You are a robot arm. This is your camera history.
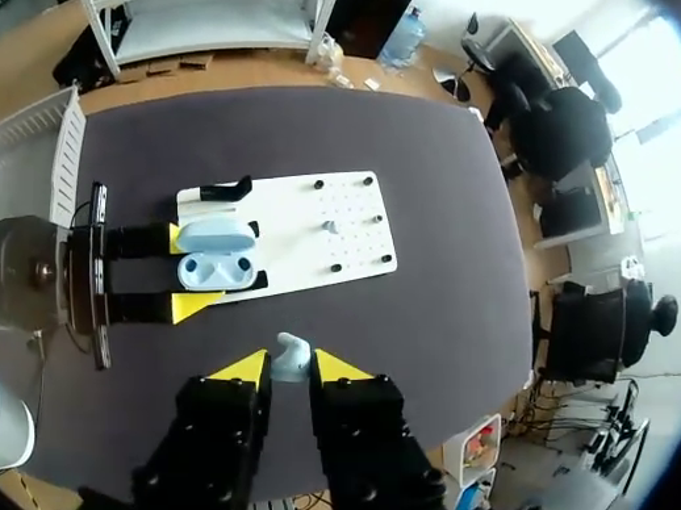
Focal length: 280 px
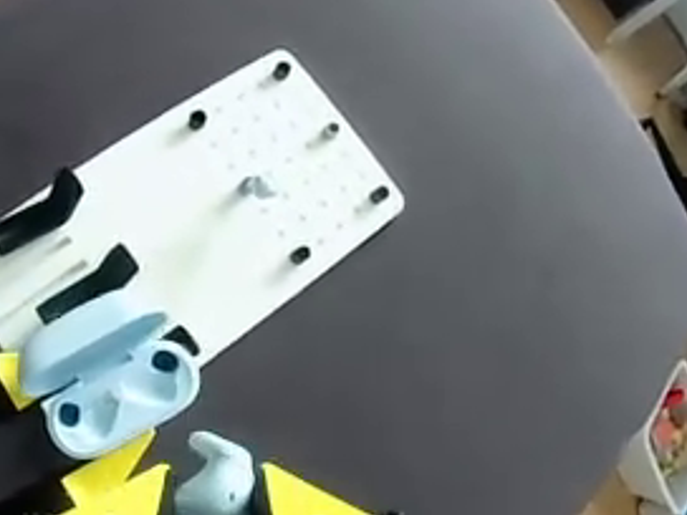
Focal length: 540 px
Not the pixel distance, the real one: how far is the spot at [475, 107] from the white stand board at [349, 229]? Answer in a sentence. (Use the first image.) The Euclidean distance from the spot at [475, 107] to the white stand board at [349, 229] measures 211 cm.
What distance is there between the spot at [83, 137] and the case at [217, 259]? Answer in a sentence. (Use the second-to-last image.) The spot at [83, 137] and the case at [217, 259] are 42 cm apart.
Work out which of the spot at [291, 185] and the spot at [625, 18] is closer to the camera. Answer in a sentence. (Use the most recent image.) Comparing the spot at [291, 185] with the spot at [625, 18], the nearer to the camera is the spot at [291, 185].
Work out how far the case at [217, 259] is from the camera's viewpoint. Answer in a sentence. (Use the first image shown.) From where the picture was taken, the case at [217, 259] is about 16 cm away.
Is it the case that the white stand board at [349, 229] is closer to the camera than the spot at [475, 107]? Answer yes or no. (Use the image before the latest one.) yes
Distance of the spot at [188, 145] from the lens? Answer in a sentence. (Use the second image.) Seen from the camera, the spot at [188, 145] lies at a depth of 36 cm.
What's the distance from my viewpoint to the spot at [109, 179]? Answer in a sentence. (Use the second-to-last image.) Along the camera's viewing axis, the spot at [109, 179] is 29 cm out.
